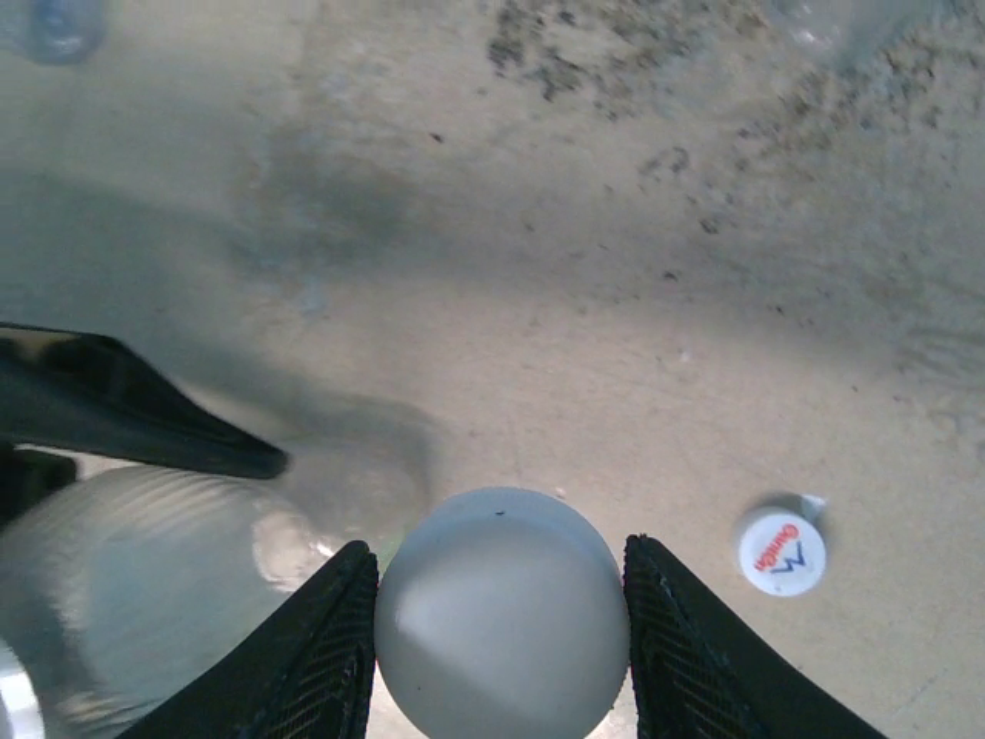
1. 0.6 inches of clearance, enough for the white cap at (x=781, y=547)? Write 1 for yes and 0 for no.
0
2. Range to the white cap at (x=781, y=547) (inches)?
I'd estimate 8.8 inches.
